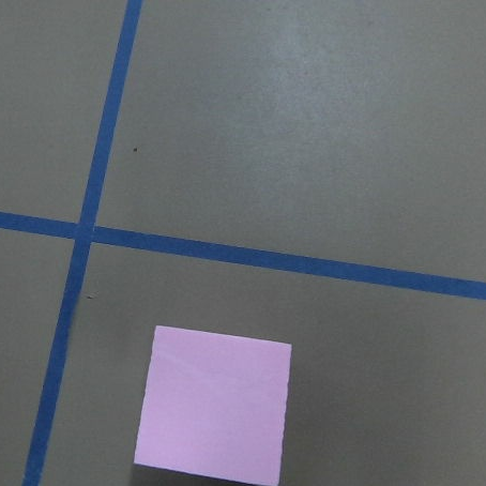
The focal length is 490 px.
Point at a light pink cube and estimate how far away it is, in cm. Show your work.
Pixel: (212, 418)
Opposite edges: (205, 475), (226, 336)
Span in the image = √((226 − 205)² + (475 − 336)²) = 141 px
Real span ≈ 6.0 cm
Depth = focal length × real span ÷ span in the image = 490 × 6.0 ÷ 141 = 20.9 cm
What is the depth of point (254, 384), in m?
0.219
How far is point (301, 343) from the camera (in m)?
0.280
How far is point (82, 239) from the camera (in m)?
0.298
